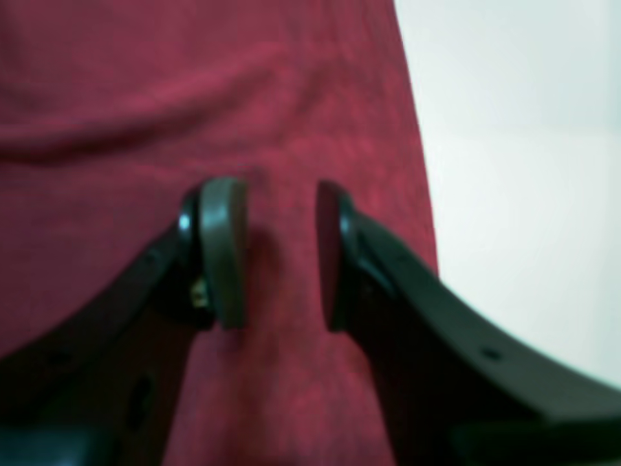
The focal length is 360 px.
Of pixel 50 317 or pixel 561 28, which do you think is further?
pixel 561 28

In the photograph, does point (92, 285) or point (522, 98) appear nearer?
point (92, 285)

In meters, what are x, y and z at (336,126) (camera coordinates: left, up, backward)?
(-0.010, 0.042, -0.143)

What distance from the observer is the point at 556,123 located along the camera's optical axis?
0.562 feet

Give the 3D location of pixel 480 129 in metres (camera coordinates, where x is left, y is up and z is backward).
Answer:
(-0.073, 0.044, -0.159)

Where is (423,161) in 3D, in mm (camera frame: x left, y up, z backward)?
(-46, 29, -150)

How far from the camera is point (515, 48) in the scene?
0.17 metres

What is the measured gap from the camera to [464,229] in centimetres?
15.2

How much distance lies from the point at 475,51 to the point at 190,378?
17.8cm

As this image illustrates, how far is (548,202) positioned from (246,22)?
0.492ft

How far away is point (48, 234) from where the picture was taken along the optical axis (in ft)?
0.37

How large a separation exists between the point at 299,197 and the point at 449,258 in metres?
0.07

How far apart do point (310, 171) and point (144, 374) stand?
95 mm

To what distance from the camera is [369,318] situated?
0.08 m

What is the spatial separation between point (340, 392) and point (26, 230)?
12.4 centimetres

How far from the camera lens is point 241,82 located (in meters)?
0.14

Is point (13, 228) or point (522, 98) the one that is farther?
point (522, 98)

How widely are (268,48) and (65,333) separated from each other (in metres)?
0.12

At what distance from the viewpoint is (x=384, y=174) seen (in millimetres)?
145

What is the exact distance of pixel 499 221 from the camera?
15.7 centimetres

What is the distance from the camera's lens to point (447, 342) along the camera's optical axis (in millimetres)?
59
